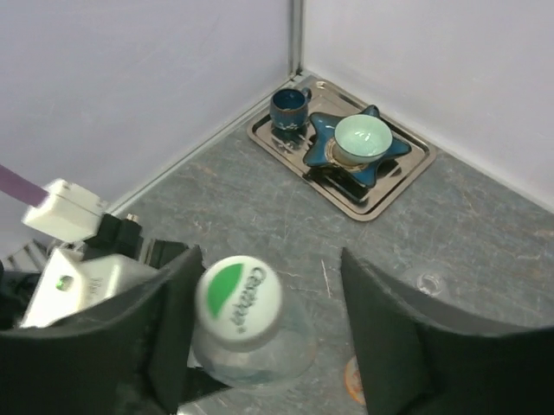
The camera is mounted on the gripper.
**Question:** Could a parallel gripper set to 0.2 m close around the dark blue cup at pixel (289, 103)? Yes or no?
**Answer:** yes

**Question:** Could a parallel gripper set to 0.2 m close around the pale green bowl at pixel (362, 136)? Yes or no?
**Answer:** yes

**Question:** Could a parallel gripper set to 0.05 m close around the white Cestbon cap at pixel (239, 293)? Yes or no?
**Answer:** yes

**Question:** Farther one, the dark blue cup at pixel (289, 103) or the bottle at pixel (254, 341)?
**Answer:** The farther one is the dark blue cup.

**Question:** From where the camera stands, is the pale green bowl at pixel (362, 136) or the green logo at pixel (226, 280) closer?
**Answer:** Going with the green logo.

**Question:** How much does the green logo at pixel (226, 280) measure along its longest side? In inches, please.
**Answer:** It comes to about 0.7 in.

